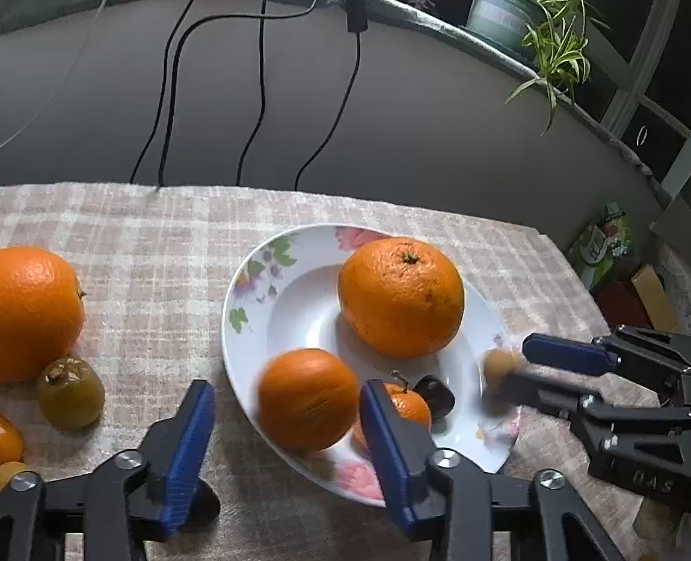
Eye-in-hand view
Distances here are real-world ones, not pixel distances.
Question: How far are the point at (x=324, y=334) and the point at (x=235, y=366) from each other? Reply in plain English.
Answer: Measured point to point, the point at (x=324, y=334) and the point at (x=235, y=366) are 7.1 cm apart.

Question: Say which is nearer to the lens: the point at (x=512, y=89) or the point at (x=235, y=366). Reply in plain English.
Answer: Between the point at (x=512, y=89) and the point at (x=235, y=366), the lens is nearest to the point at (x=235, y=366).

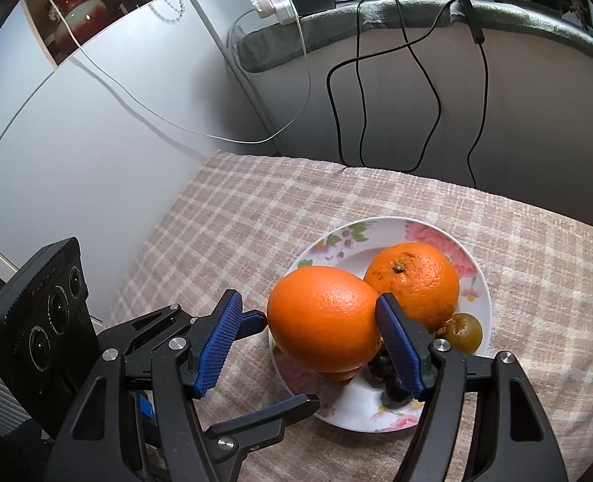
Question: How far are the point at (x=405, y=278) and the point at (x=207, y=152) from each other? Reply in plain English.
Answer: Measured point to point, the point at (x=405, y=278) and the point at (x=207, y=152) are 46.8 cm apart.

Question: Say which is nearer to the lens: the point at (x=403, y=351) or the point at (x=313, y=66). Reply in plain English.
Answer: Between the point at (x=403, y=351) and the point at (x=313, y=66), the lens is nearest to the point at (x=403, y=351).

